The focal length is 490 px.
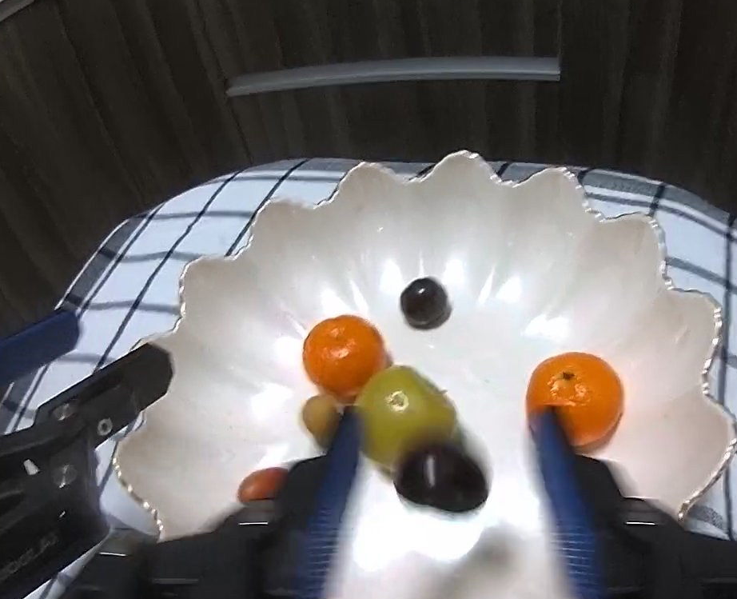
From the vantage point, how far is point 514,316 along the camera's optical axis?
0.900 ft

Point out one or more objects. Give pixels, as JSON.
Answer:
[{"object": "dark plum", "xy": [442, 477]}]

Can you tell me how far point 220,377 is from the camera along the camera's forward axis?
271 millimetres

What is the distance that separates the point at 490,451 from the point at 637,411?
0.241ft

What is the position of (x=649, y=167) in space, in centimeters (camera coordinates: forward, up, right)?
(70.4, 22.1, 46.2)

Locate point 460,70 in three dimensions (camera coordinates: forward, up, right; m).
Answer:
(0.682, 0.347, 0.131)

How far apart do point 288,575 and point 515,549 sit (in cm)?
15.9

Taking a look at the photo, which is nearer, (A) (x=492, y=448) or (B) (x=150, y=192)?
(A) (x=492, y=448)

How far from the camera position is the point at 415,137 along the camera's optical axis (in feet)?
2.633

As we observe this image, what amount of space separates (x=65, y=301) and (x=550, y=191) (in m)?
0.396

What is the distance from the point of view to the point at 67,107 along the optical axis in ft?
2.806

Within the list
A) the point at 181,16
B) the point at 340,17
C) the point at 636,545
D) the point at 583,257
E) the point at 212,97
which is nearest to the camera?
the point at 636,545

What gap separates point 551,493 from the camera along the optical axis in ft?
0.270

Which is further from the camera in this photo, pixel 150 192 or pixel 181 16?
pixel 150 192

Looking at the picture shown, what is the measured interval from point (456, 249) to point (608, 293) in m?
0.098

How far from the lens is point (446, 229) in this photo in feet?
0.972

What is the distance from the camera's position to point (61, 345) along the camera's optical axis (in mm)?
182

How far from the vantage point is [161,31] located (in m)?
0.756
